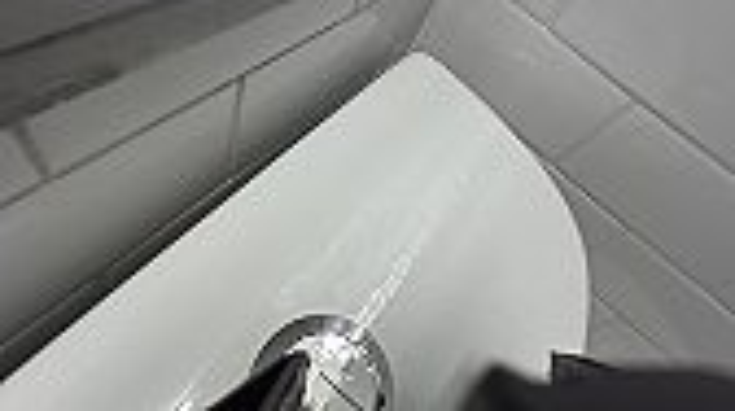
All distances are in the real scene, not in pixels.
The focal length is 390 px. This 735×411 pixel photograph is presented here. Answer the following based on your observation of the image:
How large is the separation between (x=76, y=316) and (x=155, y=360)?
8.2 cm

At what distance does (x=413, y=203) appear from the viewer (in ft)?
0.837

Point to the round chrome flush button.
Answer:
[321,360]

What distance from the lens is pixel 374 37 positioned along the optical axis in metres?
0.306

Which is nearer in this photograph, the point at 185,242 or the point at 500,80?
the point at 185,242

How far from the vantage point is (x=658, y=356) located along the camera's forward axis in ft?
1.373

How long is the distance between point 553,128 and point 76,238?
14.23 inches

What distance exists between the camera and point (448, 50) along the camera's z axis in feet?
1.226

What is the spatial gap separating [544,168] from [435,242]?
200 mm

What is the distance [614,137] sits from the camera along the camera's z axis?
329mm

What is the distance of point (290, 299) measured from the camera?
0.657ft

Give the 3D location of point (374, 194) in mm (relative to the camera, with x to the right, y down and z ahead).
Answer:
(8, -14, 248)

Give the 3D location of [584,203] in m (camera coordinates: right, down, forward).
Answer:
(0.214, -0.013, 0.376)

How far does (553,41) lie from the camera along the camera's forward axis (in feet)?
1.036

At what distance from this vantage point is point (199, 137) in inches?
7.66

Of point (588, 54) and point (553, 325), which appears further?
point (588, 54)

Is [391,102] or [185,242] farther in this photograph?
[391,102]

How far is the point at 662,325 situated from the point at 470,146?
0.295 metres
